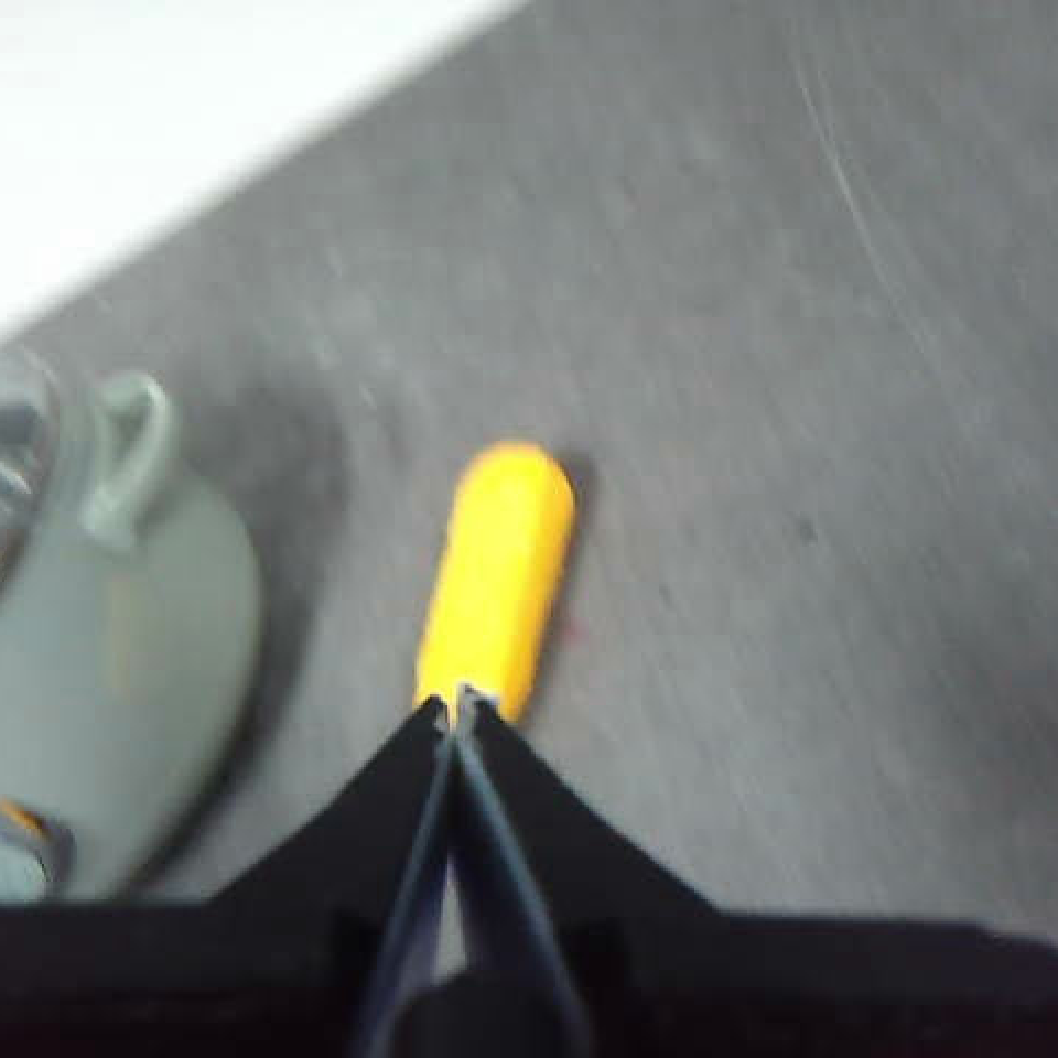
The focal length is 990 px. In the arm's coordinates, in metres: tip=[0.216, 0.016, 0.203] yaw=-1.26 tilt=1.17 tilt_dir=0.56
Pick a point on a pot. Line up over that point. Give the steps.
Pot: pixel (76, 640)
Where the gripper would land: below the picture
Error right in the picture ≈ -0.198 m
Error up in the picture ≈ 0.134 m
Picture right, in the arm's axes = (cos(yaw), sin(yaw)) = (cos(-1.26), sin(-1.26)) = (0.306, -0.952)
Picture up, in the arm's axes = (-sin(yaw), cos(yaw)) = (0.952, 0.306)
Move = error right · picture right + error up · picture up = -0.198 · (0.306, -0.952) + 0.134 · (0.952, 0.306) = (0.067, 0.229) m
Goal = tip + move = (0.216, 0.016) + (0.067, 0.229) = (0.283, 0.245) m
Distance to move = √(0.067² + 0.229²) = 0.239 m
Already lined up (within 0.02 m)? 0.239 ≥ 0.02, so no
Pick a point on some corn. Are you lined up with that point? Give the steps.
Corn: pixel (497, 569)
Where the gripper would land: below the picture
Error right in the picture ≈ -0.071 m
Error up in the picture ≈ 0.165 m
Picture right, in the arm's axes = (cos(yaw), sin(yaw)) = (cos(-1.26), sin(-1.26)) = (0.306, -0.952)
Picture up, in the arm's axes = (-sin(yaw), cos(yaw)) = (0.952, 0.306)
Move = error right · picture right + error up · picture up = -0.071 · (0.306, -0.952) + 0.165 · (0.952, 0.306) = (0.135, 0.118) m
Goal = tip + move = (0.216, 0.016) + (0.135, 0.118) = (0.351, 0.134) m
Distance to move = √(0.135² + 0.118²) = 0.179 m
Lined up (within 0.02 m)? 0.179 ≥ 0.02, so no
